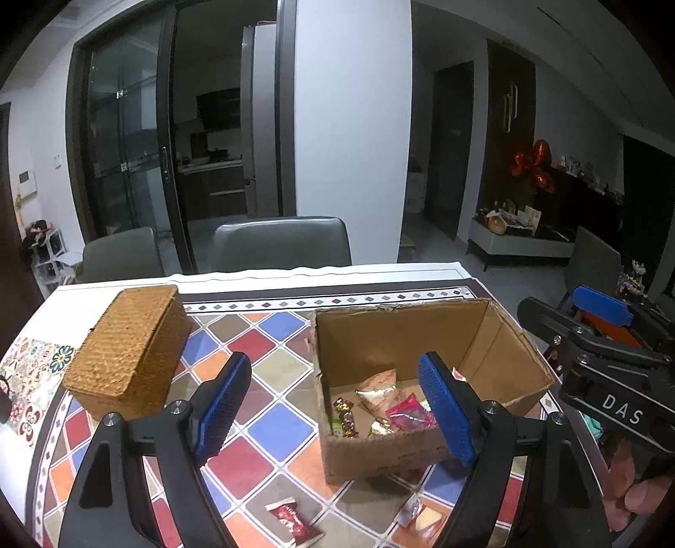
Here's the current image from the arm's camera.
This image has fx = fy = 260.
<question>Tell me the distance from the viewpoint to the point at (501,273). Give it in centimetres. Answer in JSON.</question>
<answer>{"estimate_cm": 209.3}</answer>
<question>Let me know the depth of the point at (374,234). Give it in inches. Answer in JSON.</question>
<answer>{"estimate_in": 56.4}</answer>
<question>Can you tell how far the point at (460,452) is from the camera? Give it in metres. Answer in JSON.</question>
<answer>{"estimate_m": 0.064}</answer>
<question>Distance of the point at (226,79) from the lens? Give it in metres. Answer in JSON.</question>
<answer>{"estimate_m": 2.242}</answer>
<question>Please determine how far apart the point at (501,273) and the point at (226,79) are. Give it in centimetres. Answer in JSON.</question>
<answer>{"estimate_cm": 382.1}</answer>
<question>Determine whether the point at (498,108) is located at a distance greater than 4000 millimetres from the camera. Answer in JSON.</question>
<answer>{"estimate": false}</answer>
